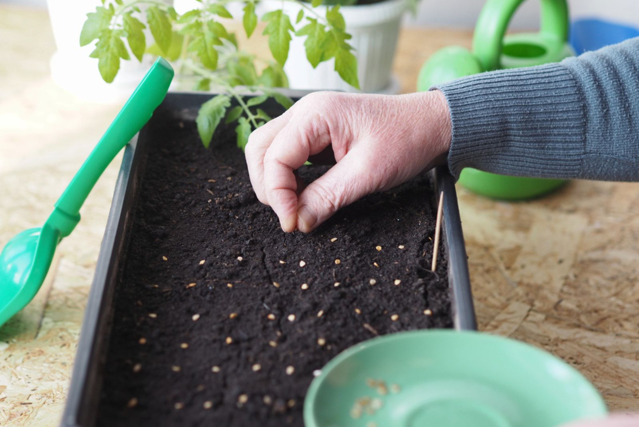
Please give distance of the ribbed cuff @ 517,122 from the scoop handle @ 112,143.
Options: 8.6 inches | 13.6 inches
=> 8.6 inches
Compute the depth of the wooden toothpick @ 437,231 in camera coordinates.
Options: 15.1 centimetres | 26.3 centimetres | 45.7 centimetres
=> 45.7 centimetres
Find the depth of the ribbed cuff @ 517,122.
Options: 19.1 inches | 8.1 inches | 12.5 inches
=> 19.1 inches
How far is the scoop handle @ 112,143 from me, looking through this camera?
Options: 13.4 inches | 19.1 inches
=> 19.1 inches
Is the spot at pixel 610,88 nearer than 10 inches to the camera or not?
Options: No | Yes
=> No
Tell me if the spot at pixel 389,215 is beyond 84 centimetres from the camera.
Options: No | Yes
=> No
